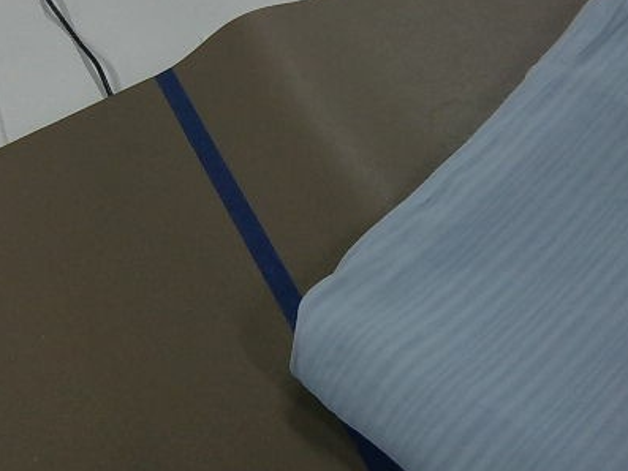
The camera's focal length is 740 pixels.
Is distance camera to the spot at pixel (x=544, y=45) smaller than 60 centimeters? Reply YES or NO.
YES
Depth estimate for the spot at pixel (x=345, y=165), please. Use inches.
Approximately 13.3 inches
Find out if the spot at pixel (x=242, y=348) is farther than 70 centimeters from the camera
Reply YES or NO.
NO
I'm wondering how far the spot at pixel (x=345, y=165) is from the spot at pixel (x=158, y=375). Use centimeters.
Approximately 12.5 centimeters
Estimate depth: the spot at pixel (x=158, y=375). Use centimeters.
Approximately 30.0 centimeters
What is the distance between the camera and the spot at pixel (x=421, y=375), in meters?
Approximately 0.273 meters
